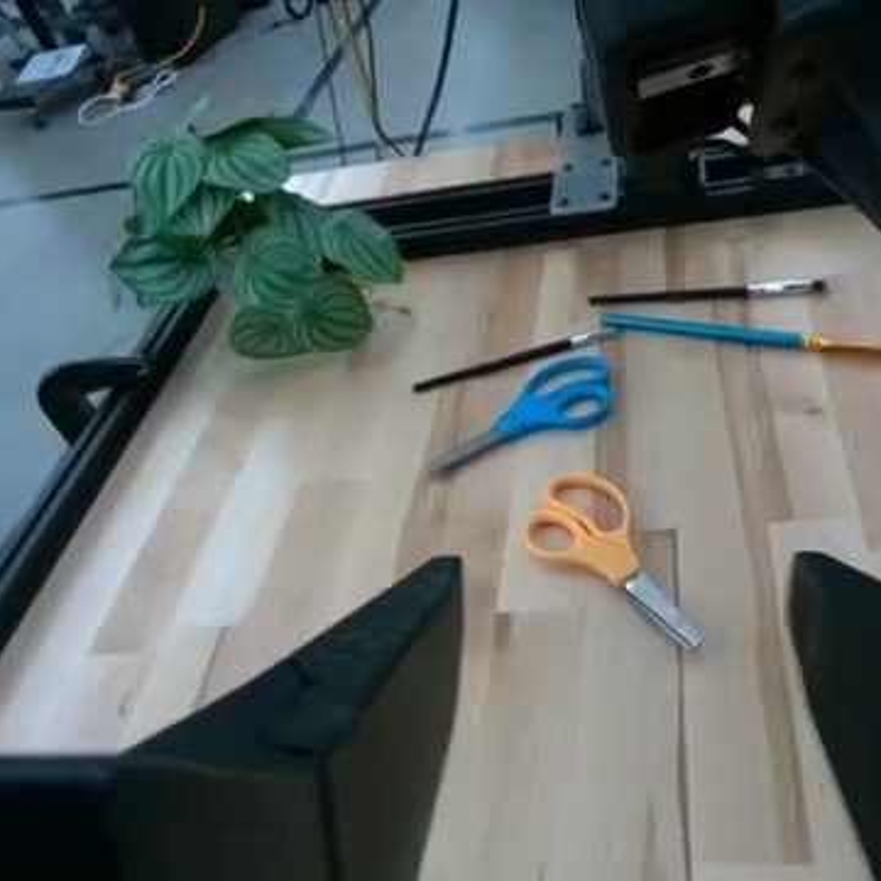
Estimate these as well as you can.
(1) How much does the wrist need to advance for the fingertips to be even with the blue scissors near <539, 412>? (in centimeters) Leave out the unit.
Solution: 34.4
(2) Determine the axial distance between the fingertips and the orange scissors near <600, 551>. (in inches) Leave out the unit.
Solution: 9.7
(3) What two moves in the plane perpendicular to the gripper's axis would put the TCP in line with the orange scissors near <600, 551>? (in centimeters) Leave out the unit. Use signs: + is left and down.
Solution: (-1.1, 12.3)
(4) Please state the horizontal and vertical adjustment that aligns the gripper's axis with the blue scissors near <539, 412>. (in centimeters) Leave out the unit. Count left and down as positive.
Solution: (2.1, 8.2)
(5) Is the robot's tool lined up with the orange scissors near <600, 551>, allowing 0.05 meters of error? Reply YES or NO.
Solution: NO
